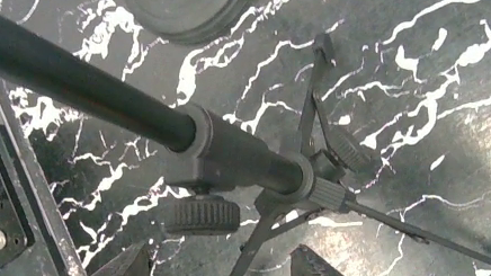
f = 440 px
> In this image, how far are the gripper's fingertips from the round-based stand at (x=186, y=0) in meters? Roughly is fine. Reply in plain English.
The round-based stand at (x=186, y=0) is 0.22 metres away.
